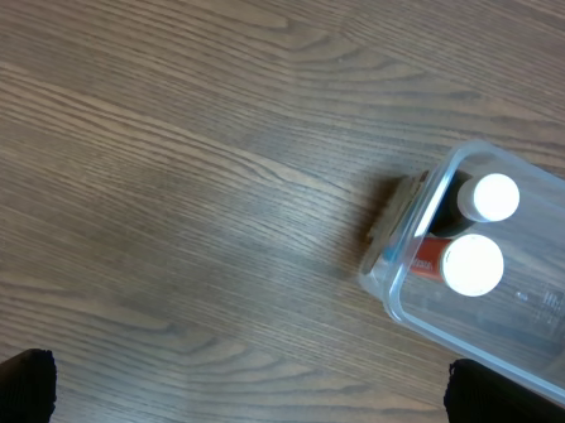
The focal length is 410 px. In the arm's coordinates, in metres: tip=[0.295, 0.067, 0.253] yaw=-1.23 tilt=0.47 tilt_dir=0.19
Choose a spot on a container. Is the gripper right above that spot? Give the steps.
Container: at (564, 321)
Going straight down, the gripper lands at: (225, 270)
Offset right in the picture ≈ 0.312 m
Offset up in the picture ≈ -0.047 m
Picture right, in the arm's axes = (cos(yaw), sin(yaw)) = (cos(-1.23), sin(-1.23)) = (0.334, -0.942)
Picture up, in the arm's axes = (-sin(yaw), cos(yaw)) = (0.942, 0.334)
Move = offset right × picture right + offset up × picture up = 0.312 × (0.334, -0.942) + (-0.047) × (0.942, 0.334) = (0.060, -0.310) m
Target = tip + move = (0.295, 0.067) + (0.060, -0.310) = (0.355, -0.243) m
Distance to move = √(0.060² + (-0.310)²) = 0.316 m
Lined up (within 0.02 m)? 0.316 ≥ 0.02, so no
